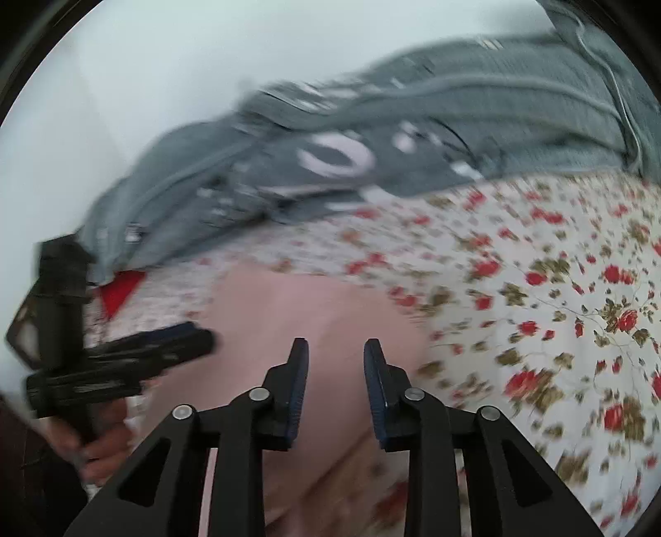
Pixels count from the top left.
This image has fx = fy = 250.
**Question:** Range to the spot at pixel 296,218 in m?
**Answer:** 0.393m or so.

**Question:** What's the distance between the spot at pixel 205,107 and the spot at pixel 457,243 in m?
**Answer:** Around 0.826m, point to point.

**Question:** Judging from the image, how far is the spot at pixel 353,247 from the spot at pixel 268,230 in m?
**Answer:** approx 0.204m

